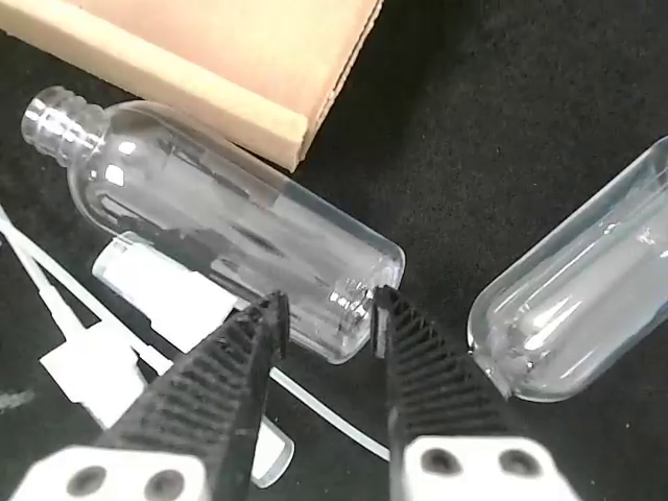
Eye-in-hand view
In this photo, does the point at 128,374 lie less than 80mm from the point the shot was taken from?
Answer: no
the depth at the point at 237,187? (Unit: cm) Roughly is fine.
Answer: about 14cm
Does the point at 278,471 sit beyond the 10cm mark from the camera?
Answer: yes
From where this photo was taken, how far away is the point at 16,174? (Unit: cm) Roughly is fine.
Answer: about 16cm
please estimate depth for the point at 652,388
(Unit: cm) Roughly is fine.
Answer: about 18cm
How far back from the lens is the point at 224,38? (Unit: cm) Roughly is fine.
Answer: about 16cm
